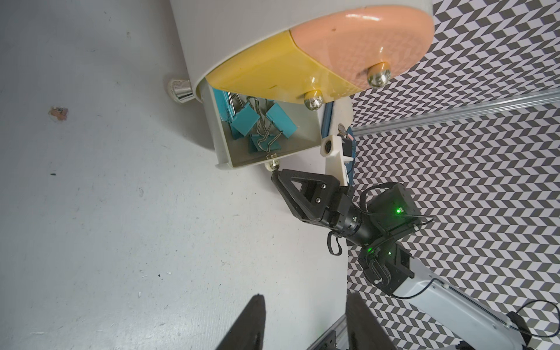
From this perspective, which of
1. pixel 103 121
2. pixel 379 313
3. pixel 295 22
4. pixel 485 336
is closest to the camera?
pixel 295 22

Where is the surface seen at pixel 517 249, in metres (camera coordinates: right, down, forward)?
(0.706, 0.189, 0.612)

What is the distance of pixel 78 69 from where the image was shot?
0.546ft

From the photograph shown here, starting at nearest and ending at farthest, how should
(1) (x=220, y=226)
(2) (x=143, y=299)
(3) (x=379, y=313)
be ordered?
(2) (x=143, y=299)
(1) (x=220, y=226)
(3) (x=379, y=313)

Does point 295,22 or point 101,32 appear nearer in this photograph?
point 295,22

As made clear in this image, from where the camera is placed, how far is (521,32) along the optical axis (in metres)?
0.46

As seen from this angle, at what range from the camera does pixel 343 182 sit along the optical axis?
12.27 inches

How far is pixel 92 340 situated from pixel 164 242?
8.7 centimetres

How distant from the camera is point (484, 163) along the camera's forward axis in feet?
2.26

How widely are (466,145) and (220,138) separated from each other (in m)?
0.89

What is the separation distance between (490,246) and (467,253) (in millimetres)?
66

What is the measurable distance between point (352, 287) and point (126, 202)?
2.822 feet

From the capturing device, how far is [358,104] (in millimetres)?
754

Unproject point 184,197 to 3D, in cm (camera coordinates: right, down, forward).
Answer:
(-13.3, 1.5, 24.0)

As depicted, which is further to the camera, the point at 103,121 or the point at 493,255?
the point at 493,255

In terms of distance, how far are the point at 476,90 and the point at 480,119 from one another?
12.5 centimetres

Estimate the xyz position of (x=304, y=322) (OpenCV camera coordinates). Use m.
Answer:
(0.027, 0.320, 0.484)

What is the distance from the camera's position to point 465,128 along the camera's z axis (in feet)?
2.40

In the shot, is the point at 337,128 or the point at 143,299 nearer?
the point at 143,299

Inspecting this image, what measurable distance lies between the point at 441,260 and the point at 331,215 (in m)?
0.67

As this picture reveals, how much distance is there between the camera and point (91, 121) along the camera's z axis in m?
0.17

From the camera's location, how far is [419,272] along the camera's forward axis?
0.33 meters

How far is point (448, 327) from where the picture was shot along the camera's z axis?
33.0 centimetres
